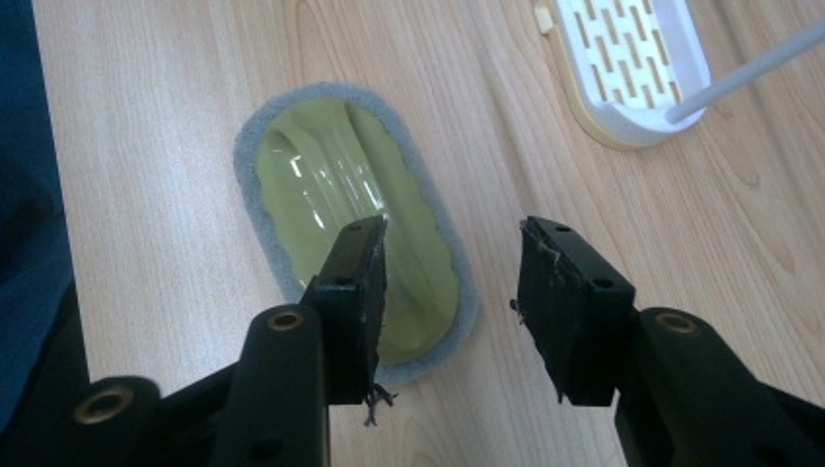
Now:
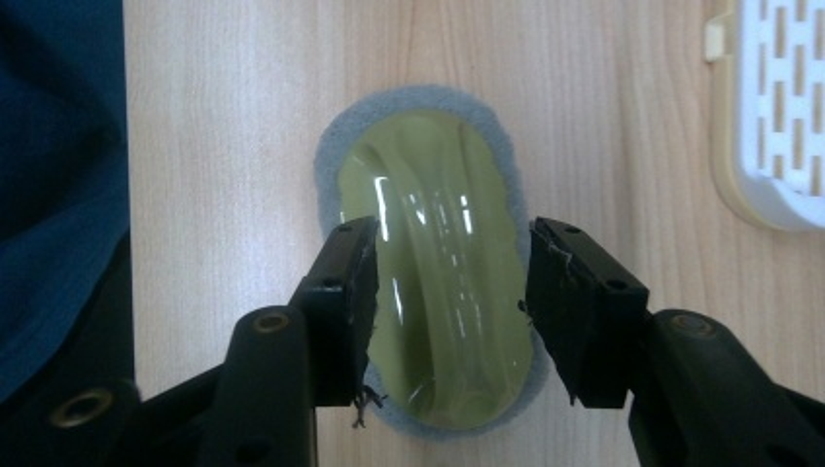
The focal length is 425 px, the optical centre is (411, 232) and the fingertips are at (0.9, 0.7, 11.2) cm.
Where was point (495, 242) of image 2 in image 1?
[403, 198]
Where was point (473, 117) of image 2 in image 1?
[361, 101]
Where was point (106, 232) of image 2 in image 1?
[48, 294]
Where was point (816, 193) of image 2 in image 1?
[654, 112]
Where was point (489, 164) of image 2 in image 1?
[383, 134]
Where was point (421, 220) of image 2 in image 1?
[333, 191]
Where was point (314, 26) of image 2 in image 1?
[217, 63]
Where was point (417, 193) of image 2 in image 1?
[324, 166]
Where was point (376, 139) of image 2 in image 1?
[282, 125]
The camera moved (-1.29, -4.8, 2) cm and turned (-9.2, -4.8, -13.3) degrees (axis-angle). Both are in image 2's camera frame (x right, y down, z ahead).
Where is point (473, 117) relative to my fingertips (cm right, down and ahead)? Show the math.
In image 1: (361, 101)
Lens distortion: small
Corrected for the turn = (361, 101) rotated by (9.2, 4.8, 13.3) degrees = (436, 18)
Disparity in y = 18 - 117 = -99 px
Pixels from centre = 18 - 232 = -214 px
Depth = (focal length * move down - pixels from centre * move ahead) / disparity = (425 * (-4.8) - (-214) * 2) / (-99) = (-2040 - (-428)) / (-99) = -1612 / (-99) = 16.3 cm
Right of the camera = (x - centre x) * depth / focal length = (473 - 411) * 16.3 / 425 = 2.4 cm
Down from the camera = (y - centre y) * depth / focal length = (117 - 232) * 16.3 / 425 = -4.4 cm
From the fingertips = (right, down, depth) - fingertips = (2.4, -4.4, 16.3) - (0.9, 0.7, 11.2) = (1.5, -5.1, 5.1) cm
Between the fingers? no
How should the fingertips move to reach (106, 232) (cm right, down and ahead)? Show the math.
In image 1: (48, 294)
Lens distortion: small
Corrected for the turn = (48, 294) rotated by (9.2, 4.8, 13.3) degrees = (107, 148)
Disparity in y = 148 - 232 = -84 px
Pixels from centre = 148 - 232 = -84 px
Depth = (focal length * move down - pixels from centre * move ahead) / disparity = (425 * (-4.8) - (-84) * 2) / (-84) = (-2040 - (-168)) / (-84) = -1872 / (-84) = 22.3 cm
Right of the camera ≈ -16.2 cm
Down from the camera ≈ 0.0 cm
From the fingertips = (right, down, depth) - fingertips = (-16.2, 0.0, 22.3) - (0.9, 0.7, 11.2) = (-17.1, -0.7, 11.1) cm
Between the fingers? no
